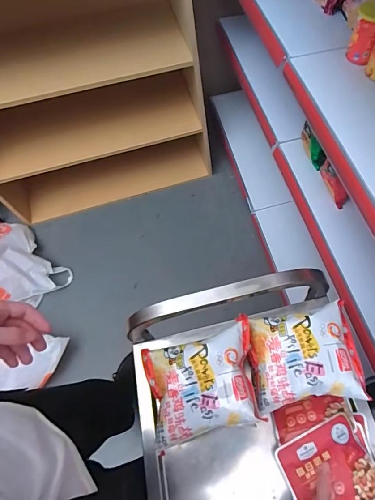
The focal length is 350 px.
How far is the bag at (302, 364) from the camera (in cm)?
56.2
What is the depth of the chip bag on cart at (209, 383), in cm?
55.3
